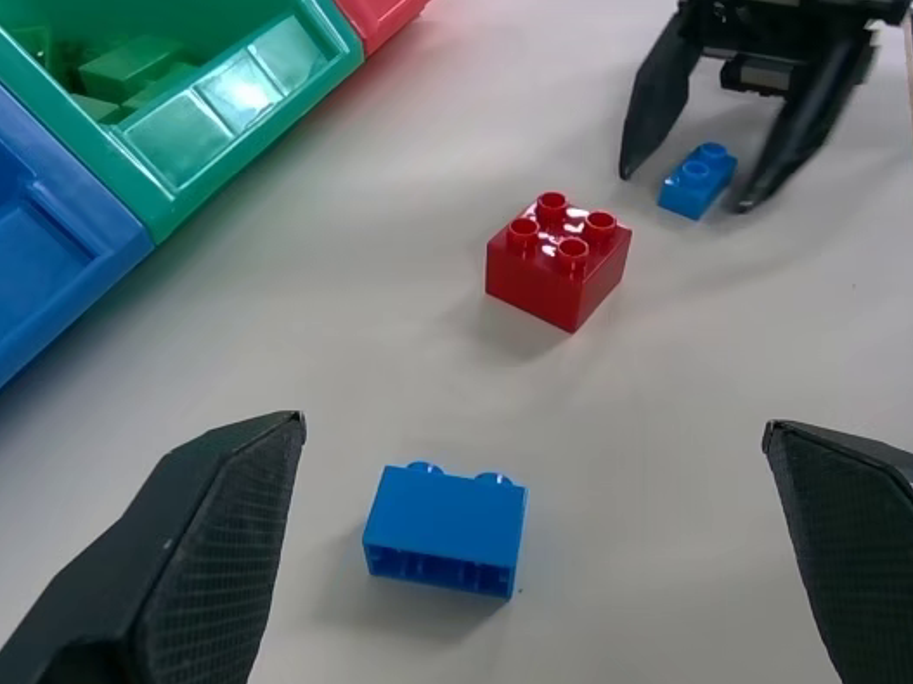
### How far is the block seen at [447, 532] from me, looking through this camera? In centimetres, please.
approximately 14.0 centimetres

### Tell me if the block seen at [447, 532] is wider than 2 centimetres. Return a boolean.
true

